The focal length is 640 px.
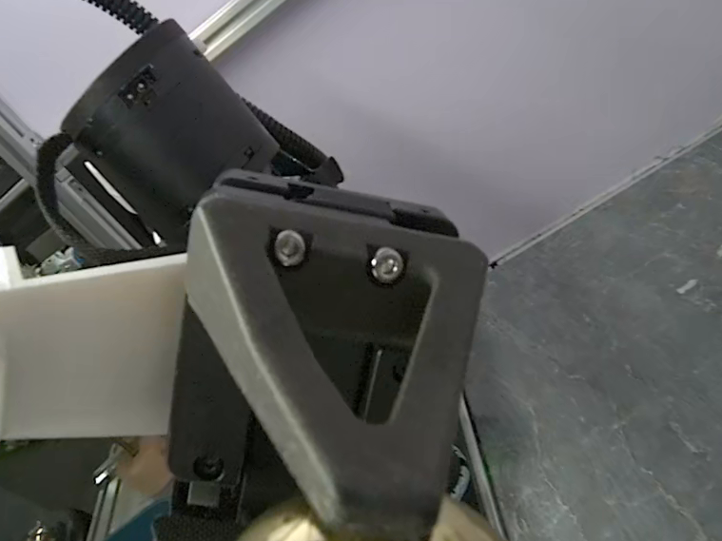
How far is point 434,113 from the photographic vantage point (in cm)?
71.9

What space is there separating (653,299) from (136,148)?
0.551 m

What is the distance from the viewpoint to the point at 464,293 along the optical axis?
0.421 ft

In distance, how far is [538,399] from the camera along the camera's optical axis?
0.612 metres

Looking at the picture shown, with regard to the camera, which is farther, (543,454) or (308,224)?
(543,454)

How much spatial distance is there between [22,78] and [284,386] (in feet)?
2.291

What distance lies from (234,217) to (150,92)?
8.9 cm

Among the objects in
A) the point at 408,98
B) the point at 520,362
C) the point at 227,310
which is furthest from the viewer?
the point at 408,98

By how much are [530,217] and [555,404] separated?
25.8cm

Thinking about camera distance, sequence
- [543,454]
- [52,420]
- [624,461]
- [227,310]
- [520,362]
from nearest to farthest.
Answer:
[227,310] < [52,420] < [624,461] < [543,454] < [520,362]

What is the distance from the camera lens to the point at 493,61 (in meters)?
0.697

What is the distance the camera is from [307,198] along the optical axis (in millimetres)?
149

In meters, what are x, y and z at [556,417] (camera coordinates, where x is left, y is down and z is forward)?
(-0.176, 0.125, 0.590)

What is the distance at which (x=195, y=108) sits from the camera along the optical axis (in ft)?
0.668

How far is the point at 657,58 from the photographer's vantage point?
2.333ft

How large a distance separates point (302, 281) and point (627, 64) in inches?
26.98

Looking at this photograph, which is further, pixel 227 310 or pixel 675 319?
pixel 675 319

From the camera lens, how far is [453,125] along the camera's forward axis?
2.384 ft

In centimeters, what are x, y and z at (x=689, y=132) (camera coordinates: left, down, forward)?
(-36.7, -14.3, 75.3)

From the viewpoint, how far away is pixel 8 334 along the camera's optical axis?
0.443 ft

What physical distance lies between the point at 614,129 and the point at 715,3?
0.144m

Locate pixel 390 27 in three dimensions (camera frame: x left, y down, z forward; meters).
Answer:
(-0.028, -0.233, 0.671)

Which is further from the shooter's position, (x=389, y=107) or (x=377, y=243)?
(x=389, y=107)
